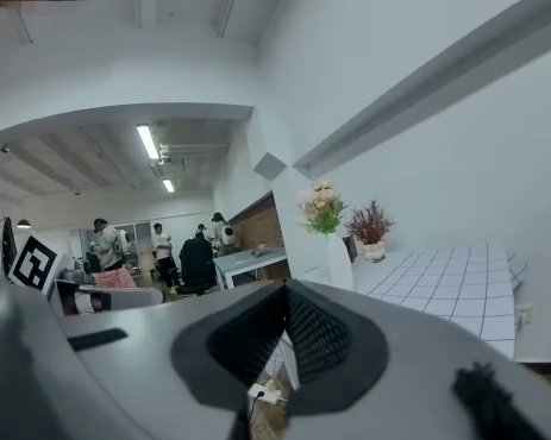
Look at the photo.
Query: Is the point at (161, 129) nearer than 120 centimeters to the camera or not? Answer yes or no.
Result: No.
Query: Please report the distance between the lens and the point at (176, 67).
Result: Around 116.1 centimeters.
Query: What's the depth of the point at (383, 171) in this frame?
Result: Around 84.3 centimeters.
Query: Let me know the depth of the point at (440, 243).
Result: Around 64.6 centimeters.
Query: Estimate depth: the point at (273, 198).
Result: Around 221.5 centimeters.
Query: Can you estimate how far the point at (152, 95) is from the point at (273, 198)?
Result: Around 165.5 centimeters.
